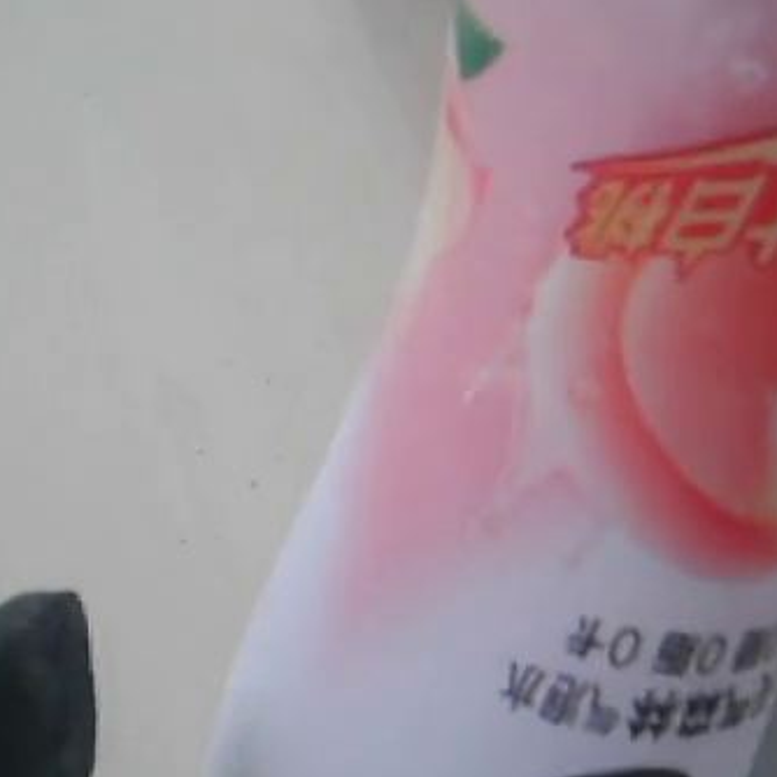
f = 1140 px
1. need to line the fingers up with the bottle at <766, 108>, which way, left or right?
right
